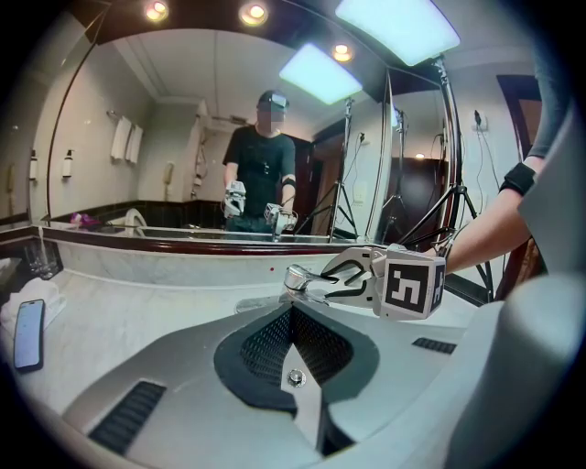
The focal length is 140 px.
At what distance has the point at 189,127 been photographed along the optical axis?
1.158 meters

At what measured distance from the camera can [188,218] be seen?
5.496 feet

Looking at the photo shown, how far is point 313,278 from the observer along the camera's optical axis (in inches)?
11.05

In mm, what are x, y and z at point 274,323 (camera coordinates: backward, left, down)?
(-79, 11, 59)

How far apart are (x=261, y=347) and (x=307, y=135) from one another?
236.5cm

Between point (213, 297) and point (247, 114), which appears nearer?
point (213, 297)

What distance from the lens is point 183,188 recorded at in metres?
1.362

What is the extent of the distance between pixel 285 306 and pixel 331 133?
2.200m

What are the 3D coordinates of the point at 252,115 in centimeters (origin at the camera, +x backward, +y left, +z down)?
(-159.5, 55.6, -167.5)

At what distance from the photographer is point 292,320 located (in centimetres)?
9.6

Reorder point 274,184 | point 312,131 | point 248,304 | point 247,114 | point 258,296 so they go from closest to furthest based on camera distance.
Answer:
1. point 248,304
2. point 258,296
3. point 274,184
4. point 247,114
5. point 312,131

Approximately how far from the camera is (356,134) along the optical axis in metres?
0.940

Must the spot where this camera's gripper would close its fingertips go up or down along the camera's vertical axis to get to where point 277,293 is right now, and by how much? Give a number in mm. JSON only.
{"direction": "down", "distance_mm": 120}

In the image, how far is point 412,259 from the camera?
120mm

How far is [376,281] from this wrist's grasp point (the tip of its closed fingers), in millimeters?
128

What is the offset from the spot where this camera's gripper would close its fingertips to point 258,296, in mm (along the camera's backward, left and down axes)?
(-235, 95, 118)

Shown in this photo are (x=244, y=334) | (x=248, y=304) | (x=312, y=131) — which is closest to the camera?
(x=244, y=334)

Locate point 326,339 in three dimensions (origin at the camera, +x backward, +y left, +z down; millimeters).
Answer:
(-66, -20, 61)

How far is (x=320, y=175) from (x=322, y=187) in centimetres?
19.3

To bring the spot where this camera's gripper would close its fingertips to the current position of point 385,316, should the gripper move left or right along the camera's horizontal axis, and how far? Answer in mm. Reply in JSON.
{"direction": "right", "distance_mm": 111}

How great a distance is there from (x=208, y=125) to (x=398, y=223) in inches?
99.50

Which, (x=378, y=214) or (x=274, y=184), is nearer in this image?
(x=378, y=214)

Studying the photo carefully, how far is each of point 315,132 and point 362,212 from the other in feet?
5.374

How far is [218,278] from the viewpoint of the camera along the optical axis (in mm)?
337

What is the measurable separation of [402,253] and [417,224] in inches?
13.54

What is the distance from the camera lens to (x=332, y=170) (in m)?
1.877

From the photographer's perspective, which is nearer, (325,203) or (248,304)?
(248,304)
